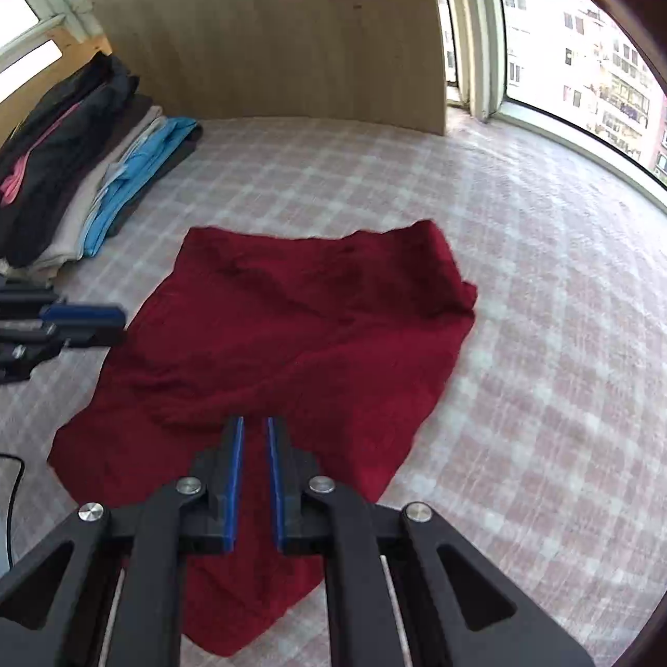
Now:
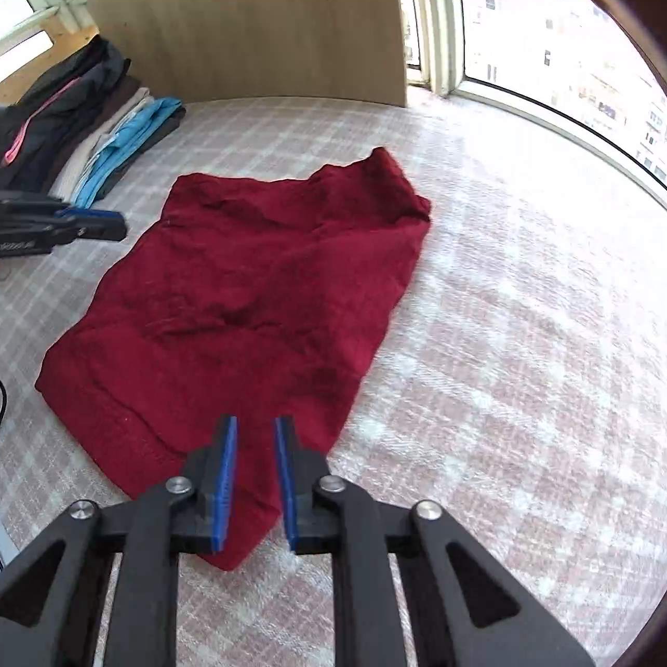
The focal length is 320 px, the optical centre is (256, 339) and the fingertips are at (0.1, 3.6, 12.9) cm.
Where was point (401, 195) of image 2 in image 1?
[444, 286]
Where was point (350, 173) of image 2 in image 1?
[386, 245]
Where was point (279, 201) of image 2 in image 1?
[302, 275]
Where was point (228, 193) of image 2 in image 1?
[245, 258]
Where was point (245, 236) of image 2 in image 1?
[263, 315]
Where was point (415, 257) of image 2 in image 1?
[452, 364]
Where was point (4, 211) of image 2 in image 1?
out of view
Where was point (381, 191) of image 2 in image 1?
[421, 275]
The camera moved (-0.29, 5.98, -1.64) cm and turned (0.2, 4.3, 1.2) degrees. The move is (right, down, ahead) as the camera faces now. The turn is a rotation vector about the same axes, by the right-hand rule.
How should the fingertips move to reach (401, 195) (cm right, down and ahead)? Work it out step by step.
In image 1: (444, 286)
Lens distortion: too large to triangulate
Depth by eye ≈ 17.6 cm
Right of the camera ≈ 9.4 cm
Down from the camera ≈ -9.3 cm
From the fingertips = (right, down, depth) - fingertips = (9.4, -9.3, 17.6) - (0.1, 3.6, 12.9) = (9.3, -12.9, 4.7) cm
Would the fingertips close on that exact spot? no
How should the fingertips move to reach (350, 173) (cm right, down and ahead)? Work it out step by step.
In image 1: (386, 245)
Lens distortion: too large to triangulate
Depth by eye ≈ 20.2 cm
Right of the camera ≈ 6.8 cm
Down from the camera ≈ -12.1 cm
From the fingertips = (right, down, depth) - fingertips = (6.8, -12.1, 20.2) - (0.1, 3.6, 12.9) = (6.7, -15.7, 7.3) cm
Would the fingertips close on that exact spot? no
